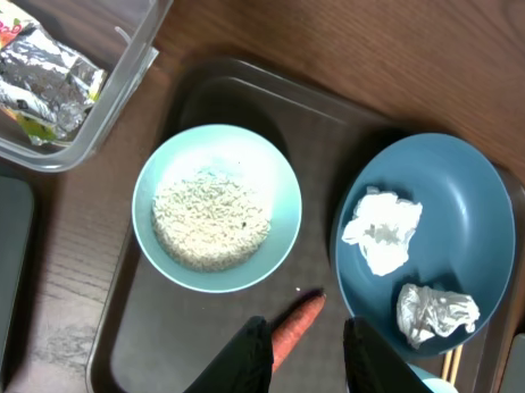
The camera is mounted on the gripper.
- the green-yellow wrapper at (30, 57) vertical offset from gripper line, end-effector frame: up 2.1 inches
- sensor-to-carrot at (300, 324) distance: 12.5 inches
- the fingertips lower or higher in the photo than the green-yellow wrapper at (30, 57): lower
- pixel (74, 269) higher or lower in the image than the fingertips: higher
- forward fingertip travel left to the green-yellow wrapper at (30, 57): 7.6 inches
